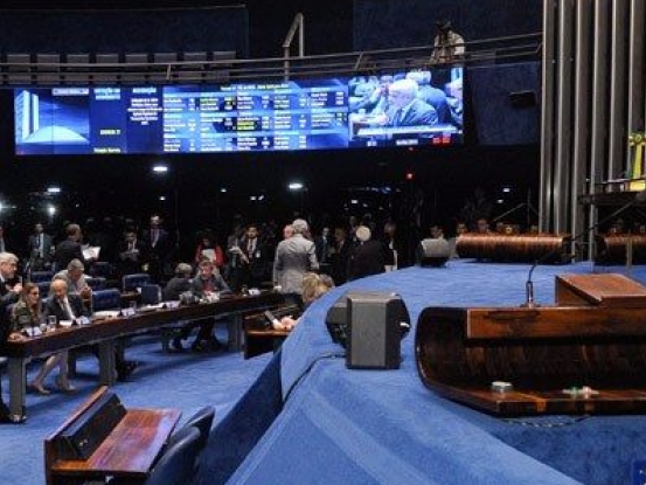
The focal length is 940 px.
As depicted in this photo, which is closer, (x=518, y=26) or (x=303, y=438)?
(x=303, y=438)

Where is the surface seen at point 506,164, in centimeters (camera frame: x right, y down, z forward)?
(275, -118, 1515)

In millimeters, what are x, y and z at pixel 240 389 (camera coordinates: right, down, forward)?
(-773, 1373, 8752)

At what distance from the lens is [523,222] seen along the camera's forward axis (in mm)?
15664

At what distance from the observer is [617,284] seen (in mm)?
3131

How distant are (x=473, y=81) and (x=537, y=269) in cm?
679

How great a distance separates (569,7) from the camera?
1264 centimetres

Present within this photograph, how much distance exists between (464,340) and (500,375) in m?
0.16

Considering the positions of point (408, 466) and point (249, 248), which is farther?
point (249, 248)

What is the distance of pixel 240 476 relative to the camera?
10.9 ft

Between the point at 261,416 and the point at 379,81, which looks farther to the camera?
the point at 379,81

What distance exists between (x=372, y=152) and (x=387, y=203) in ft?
5.06

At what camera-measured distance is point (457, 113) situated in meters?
14.3

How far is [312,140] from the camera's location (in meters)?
14.7

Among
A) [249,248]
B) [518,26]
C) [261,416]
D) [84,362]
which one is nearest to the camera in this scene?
[261,416]

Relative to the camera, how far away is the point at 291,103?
14846 mm

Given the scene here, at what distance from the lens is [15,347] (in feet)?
24.5

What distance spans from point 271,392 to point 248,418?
22 cm

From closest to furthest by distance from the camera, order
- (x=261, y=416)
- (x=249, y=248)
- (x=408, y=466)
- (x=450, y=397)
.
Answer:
1. (x=408, y=466)
2. (x=450, y=397)
3. (x=261, y=416)
4. (x=249, y=248)

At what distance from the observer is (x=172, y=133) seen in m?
15.0

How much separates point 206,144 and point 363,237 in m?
4.52

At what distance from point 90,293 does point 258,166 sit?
6710 mm

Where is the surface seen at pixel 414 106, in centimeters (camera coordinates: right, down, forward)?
(129, -198, 1436)
